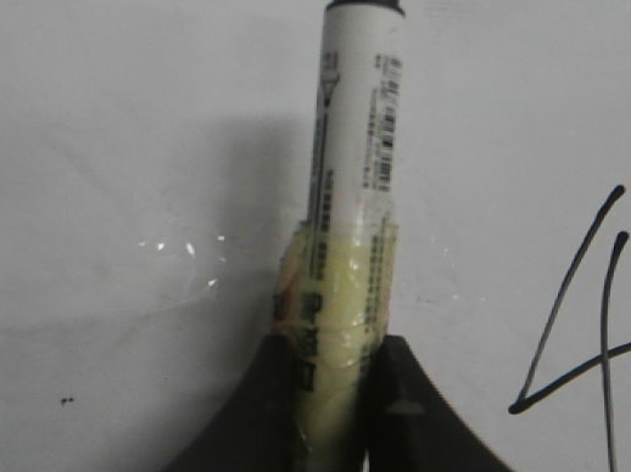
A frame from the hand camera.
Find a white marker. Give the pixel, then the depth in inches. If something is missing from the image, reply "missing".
[352, 186], 4 inches
